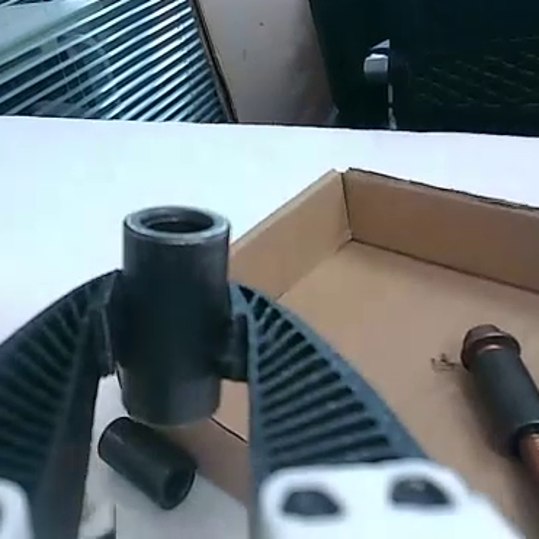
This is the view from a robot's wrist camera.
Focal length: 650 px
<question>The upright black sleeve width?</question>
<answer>About 1.9 cm.</answer>
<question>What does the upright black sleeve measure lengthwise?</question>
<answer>About 3.9 cm.</answer>
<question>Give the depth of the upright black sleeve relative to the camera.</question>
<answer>About 11.2 cm.</answer>
